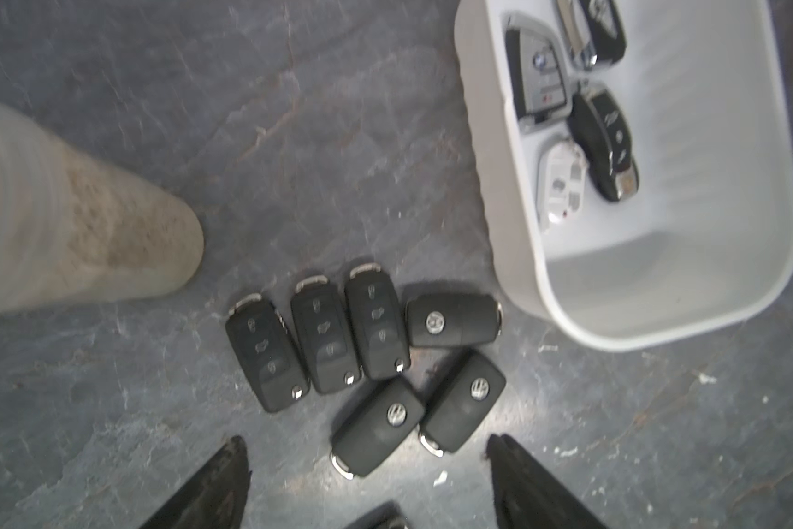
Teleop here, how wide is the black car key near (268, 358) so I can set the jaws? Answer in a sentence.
From the image, the width of the black car key near (268, 358) is estimated at 3.2 cm.
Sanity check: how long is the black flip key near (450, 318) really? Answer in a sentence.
Measured end to end, the black flip key near (450, 318) is approximately 6.5 cm.
